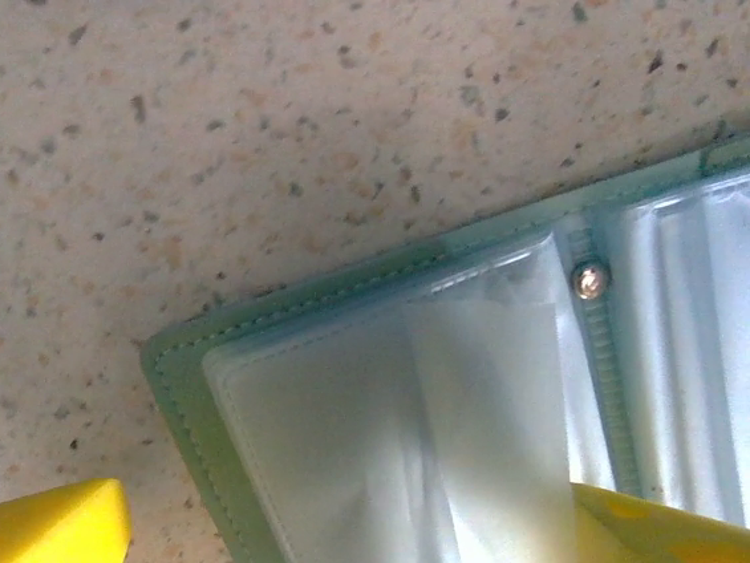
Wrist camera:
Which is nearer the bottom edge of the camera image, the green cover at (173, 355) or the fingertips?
The fingertips are nearer the bottom of the camera image than the green cover at (173, 355).
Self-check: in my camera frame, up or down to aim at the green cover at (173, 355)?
In my own camera frame, to point at the green cover I have to go up.
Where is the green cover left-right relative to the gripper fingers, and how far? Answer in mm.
To be in line with the green cover, the fingertips should slide 30 mm left.
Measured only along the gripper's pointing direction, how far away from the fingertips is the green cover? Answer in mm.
Measured along the approach axis, the fingertips are short of the green cover by 16 mm.
